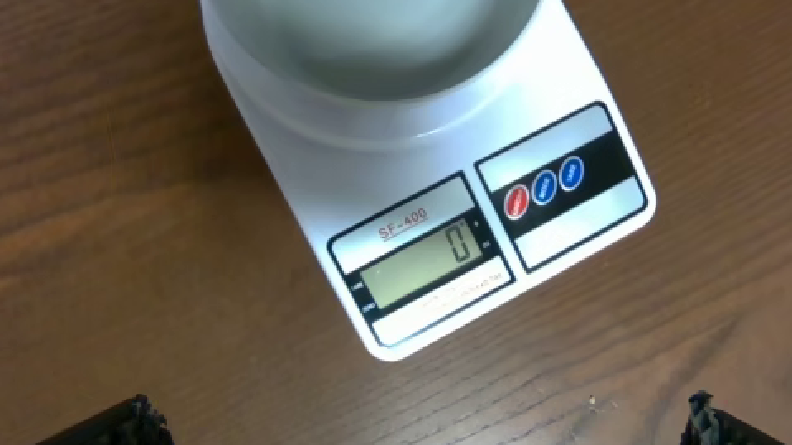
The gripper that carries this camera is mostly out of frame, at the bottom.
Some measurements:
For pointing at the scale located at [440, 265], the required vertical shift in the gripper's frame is down.
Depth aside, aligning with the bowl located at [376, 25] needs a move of 21 mm to the left and 58 mm up.
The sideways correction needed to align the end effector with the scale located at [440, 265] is 6 mm to the right.
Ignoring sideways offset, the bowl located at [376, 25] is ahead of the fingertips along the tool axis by 167 mm.
